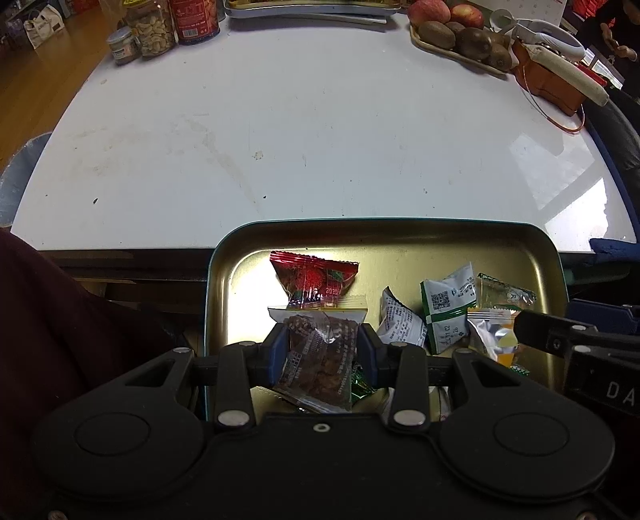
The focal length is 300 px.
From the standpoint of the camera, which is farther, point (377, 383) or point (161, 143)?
point (161, 143)

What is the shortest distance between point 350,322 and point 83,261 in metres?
0.296

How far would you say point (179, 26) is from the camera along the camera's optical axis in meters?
0.325

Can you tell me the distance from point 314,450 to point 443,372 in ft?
0.191

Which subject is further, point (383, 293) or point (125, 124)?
point (125, 124)

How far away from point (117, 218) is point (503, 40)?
68.4 centimetres

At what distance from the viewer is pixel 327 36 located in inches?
14.99

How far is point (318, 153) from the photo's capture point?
28.7 centimetres

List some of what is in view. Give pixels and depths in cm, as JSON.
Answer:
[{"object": "red strawberry packet", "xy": [314, 278], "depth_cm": 19.8}, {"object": "gold tray", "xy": [384, 244], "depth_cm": 24.6}]

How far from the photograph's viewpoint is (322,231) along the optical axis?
0.232 m

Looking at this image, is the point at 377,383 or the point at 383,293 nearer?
the point at 377,383

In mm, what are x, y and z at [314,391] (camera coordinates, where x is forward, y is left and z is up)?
(126, 4, -60)

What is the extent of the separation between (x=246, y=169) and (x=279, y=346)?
21.0cm

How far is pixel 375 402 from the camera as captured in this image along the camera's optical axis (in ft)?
0.641

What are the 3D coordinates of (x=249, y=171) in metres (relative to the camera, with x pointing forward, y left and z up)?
(0.274, 0.071, 0.086)

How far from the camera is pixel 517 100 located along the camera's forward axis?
0.369m

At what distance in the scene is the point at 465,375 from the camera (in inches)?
2.94

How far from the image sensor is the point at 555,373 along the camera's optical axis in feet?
0.682
